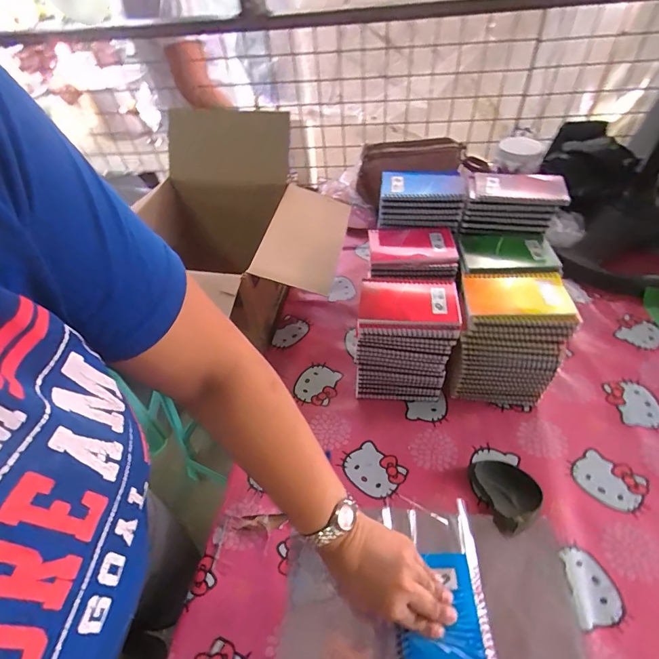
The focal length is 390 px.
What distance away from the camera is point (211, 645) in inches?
17.35

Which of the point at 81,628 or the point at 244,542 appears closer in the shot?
the point at 81,628

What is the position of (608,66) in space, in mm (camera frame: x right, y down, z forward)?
(656, -618, 909)

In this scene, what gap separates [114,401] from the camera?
0.782 ft

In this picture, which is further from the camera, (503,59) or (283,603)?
(503,59)

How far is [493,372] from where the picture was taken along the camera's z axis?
0.571 m

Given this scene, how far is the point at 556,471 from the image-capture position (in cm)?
53.5

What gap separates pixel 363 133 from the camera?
104.0 centimetres

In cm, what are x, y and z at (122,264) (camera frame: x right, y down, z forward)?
(-12.3, -3.8, 22.9)

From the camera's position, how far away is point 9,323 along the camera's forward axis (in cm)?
17.6

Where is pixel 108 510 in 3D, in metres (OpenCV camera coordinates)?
(-0.125, 0.102, 0.218)

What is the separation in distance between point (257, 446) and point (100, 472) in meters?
0.136

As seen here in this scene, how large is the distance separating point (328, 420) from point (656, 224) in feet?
2.643

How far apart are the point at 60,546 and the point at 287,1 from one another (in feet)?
7.090

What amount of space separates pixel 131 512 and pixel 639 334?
2.632 ft

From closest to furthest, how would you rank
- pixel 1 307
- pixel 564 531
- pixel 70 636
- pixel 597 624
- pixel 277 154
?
1. pixel 1 307
2. pixel 70 636
3. pixel 597 624
4. pixel 564 531
5. pixel 277 154

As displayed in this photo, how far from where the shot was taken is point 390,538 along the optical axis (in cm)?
38.9

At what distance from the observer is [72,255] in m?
0.201

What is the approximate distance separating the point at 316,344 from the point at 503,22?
81.0cm

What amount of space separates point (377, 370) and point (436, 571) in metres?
0.272

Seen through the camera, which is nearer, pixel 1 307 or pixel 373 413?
pixel 1 307

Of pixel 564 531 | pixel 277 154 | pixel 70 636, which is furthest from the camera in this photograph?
pixel 277 154

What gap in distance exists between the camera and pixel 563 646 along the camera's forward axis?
16.33 inches
